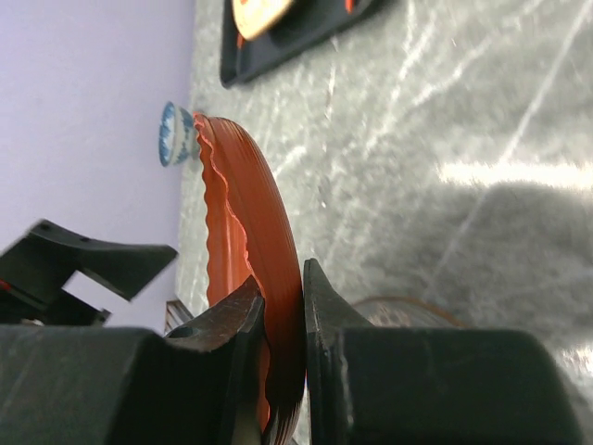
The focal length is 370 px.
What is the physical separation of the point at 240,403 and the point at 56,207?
0.778m

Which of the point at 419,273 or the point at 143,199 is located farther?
the point at 143,199

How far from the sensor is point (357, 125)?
0.320m

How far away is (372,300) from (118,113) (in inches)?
26.60

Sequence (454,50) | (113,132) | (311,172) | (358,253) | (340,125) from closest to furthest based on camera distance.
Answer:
(454,50)
(358,253)
(340,125)
(311,172)
(113,132)

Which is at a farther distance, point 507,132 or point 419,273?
point 419,273

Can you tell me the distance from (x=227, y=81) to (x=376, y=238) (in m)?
0.366

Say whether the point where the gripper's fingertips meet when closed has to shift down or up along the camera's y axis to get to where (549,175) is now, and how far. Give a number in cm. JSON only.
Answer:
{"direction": "up", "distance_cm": 4.2}

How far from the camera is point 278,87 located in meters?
0.440

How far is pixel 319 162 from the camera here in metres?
0.366

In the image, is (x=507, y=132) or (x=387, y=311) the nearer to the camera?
(x=507, y=132)

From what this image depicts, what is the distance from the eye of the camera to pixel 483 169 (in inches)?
8.79

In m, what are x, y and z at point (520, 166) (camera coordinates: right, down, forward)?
(0.123, -0.031, 0.205)

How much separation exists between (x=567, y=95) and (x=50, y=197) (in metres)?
0.793

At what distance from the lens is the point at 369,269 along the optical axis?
0.303m

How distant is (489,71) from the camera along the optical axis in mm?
221

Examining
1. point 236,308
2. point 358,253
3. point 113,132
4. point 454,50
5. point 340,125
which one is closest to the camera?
point 236,308

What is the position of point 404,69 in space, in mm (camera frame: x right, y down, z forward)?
(77, -116, 278)

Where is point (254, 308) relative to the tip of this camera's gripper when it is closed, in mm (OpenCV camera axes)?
(-7, 4, -57)

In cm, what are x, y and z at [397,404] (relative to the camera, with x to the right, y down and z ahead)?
(0.8, 1.5, 3.0)

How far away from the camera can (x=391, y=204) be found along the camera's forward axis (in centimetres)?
28.4

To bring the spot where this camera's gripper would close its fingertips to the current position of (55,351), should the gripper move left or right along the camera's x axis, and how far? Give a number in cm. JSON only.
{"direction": "left", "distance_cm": 1.8}

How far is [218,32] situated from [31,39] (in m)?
0.338

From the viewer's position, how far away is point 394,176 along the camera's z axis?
11.16 inches

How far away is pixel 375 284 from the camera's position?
296 mm

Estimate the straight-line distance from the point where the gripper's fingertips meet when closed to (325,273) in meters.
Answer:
0.206

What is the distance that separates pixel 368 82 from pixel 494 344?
0.308 metres
